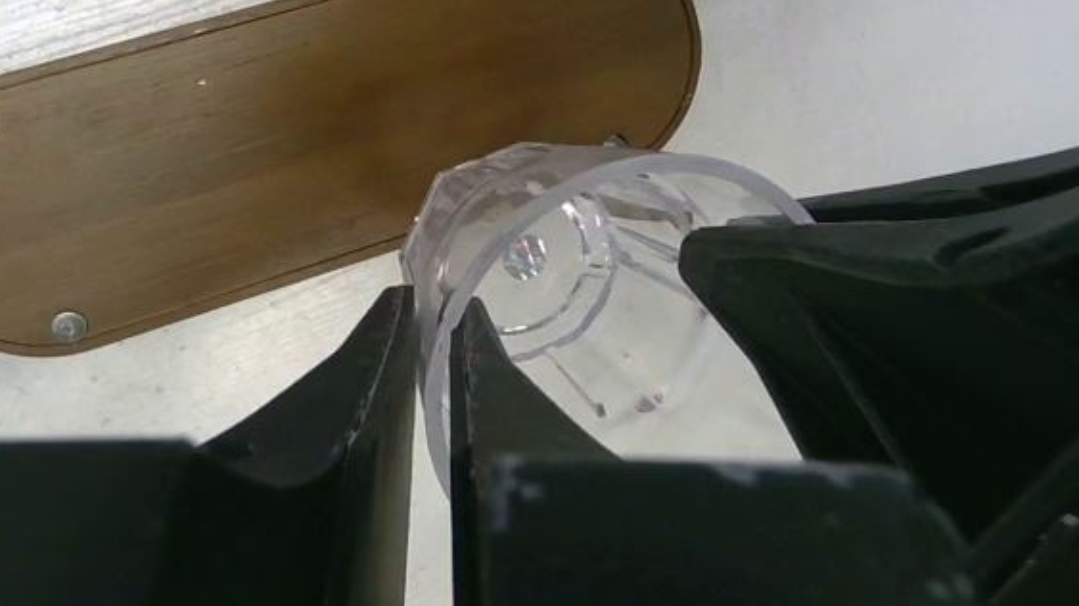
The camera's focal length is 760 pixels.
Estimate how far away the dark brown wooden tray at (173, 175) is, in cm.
27.7
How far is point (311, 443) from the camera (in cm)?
7.7
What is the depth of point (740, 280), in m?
0.146
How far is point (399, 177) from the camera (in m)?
0.288
